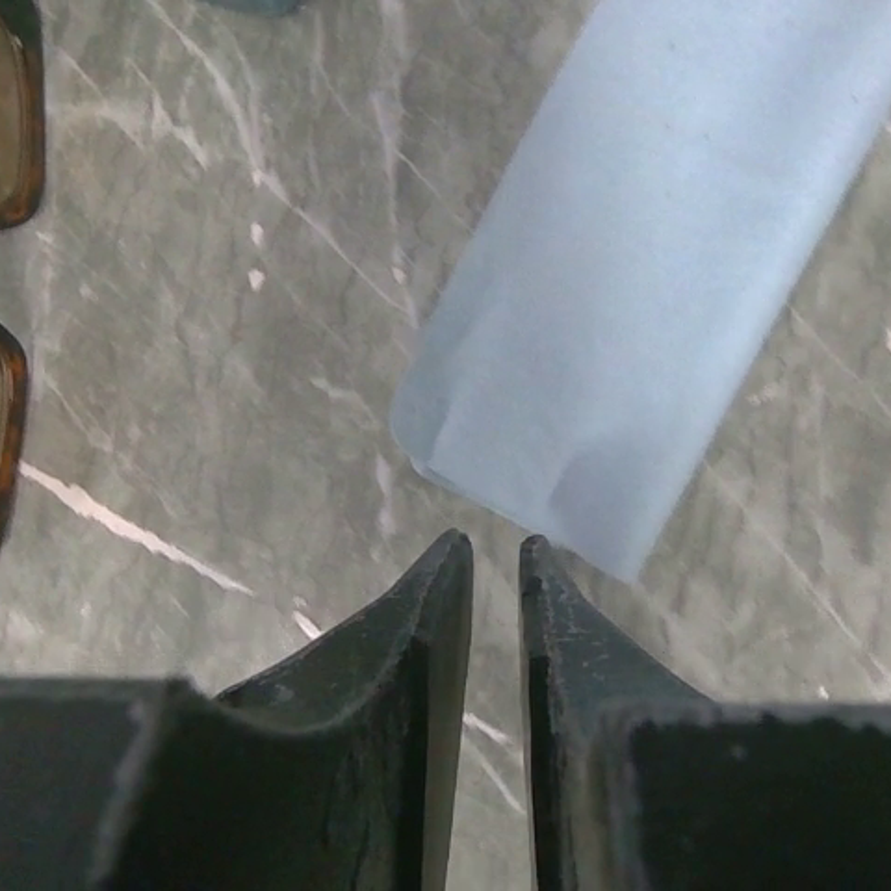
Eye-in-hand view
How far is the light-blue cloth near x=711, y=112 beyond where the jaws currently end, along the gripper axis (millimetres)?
About 83 millimetres
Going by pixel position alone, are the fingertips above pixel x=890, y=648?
Yes
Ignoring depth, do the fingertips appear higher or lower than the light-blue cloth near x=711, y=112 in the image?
Lower
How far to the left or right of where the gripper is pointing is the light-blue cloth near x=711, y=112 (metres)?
0.045 metres to the right
